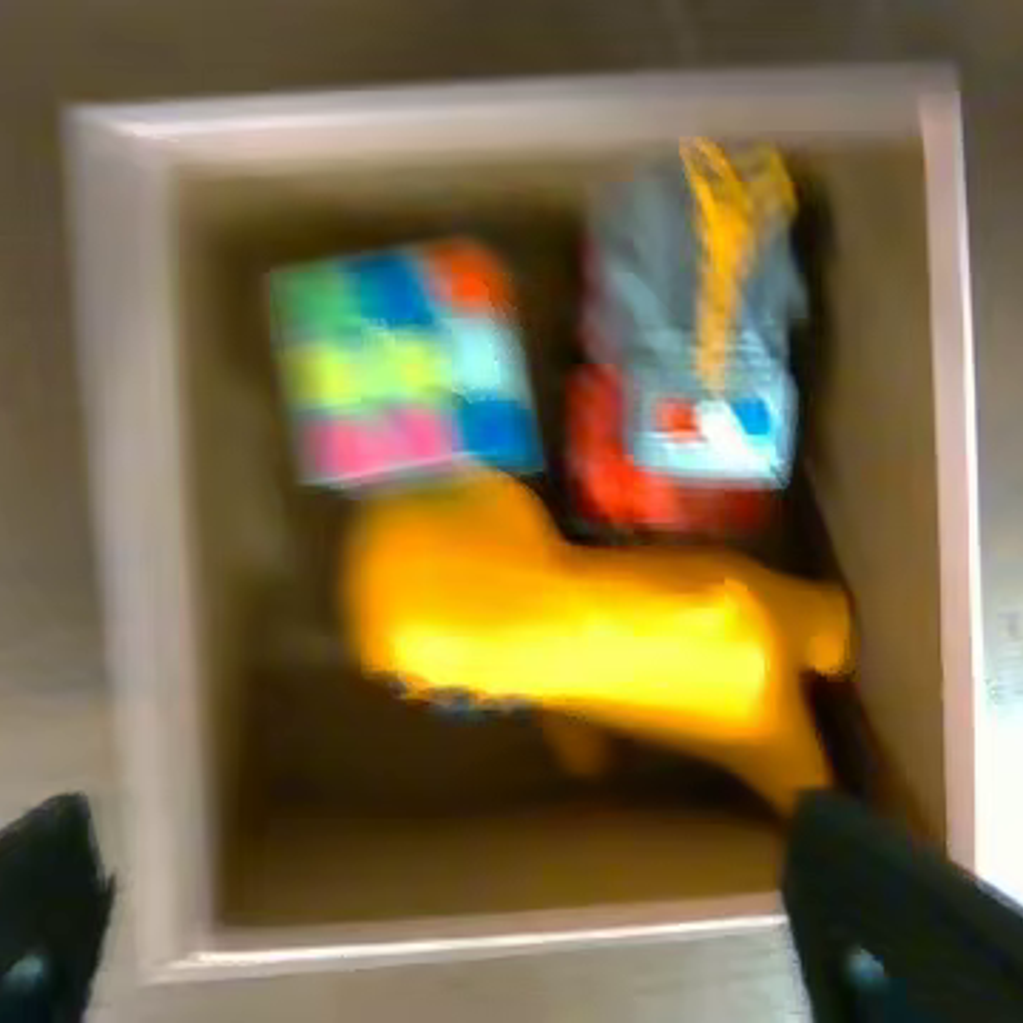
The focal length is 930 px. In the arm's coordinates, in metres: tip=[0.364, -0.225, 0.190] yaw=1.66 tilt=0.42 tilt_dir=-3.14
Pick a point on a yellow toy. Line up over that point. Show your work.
Yellow toy: pixel (657, 643)
Going straight down, the gripper lands at: (430, 624)
Error right in the picture ≈ 0.059 m
Error up in the picture ≈ -0.005 m
Picture right, in the arm's axes = (cos(yaw), sin(yaw)) = (cos(1.66), sin(1.66)) = (-0.089, 0.996)
Picture up, in the arm's axes = (-sin(yaw), cos(yaw)) = (-0.996, -0.089)
Move = error right × picture right + error up × picture up = 0.059 × (-0.089, 0.996) + (-0.005) × (-0.996, -0.089) = (0.000, 0.059) m
Target = tip + move = (0.364, -0.225) + (0.000, 0.059) = (0.364, -0.166) m
Distance to move = √(0.000² + 0.059²) = 0.059 m
Lined up already (within 0.02 m)? 0.059 ≥ 0.02, so no
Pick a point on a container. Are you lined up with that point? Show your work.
Container: pixel (359, 834)
Going straight down, the gripper lands at: (430, 624)
Error right in the picture ≈ -0.020 m
Error up in the picture ≈ -0.069 m
Picture right, in the arm's axes = (cos(yaw), sin(yaw)) = (cos(1.66), sin(1.66)) = (-0.089, 0.996)
Picture up, in the arm's axes = (-sin(yaw), cos(yaw)) = (-0.996, -0.089)
Move = error right × picture right + error up × picture up = -0.020 × (-0.089, 0.996) + (-0.069) × (-0.996, -0.089) = (0.071, -0.014) m
Target = tip + move = (0.364, -0.225) + (0.071, -0.014) = (0.435, -0.239) m
Distance to move = √(0.071² + (-0.014)²) = 0.072 m
Lined up (within 0.02 m)? 0.072 ≥ 0.02, so no
